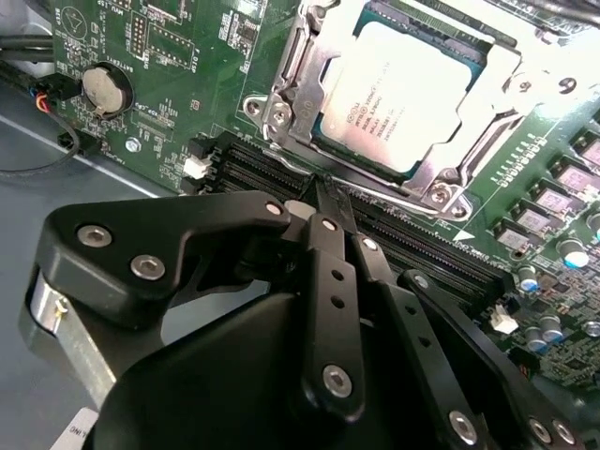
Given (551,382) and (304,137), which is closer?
(304,137)

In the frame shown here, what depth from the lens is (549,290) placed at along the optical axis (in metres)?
0.16

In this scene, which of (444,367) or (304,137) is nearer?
(444,367)

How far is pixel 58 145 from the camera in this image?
0.19m

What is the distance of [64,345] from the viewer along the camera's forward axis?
0.239 ft

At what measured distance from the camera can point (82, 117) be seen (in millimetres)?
184

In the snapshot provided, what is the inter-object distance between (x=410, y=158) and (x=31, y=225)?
0.16 metres

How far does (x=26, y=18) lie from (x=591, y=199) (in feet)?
0.86

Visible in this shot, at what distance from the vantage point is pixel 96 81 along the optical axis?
162 mm

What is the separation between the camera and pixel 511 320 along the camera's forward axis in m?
0.16

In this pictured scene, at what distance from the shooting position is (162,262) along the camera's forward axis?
0.08 metres

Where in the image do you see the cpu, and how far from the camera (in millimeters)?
(408, 94), 126 millimeters

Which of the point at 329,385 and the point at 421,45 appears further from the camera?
the point at 421,45

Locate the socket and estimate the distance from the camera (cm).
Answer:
(280, 117), 14.7 cm

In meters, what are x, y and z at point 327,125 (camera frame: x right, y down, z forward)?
(0.011, -0.037, 0.140)

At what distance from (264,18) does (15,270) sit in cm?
13.2

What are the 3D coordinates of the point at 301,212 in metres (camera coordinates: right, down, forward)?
(0.001, -0.003, 0.131)

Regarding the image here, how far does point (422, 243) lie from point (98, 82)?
159mm

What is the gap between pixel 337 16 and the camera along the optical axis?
12.0cm
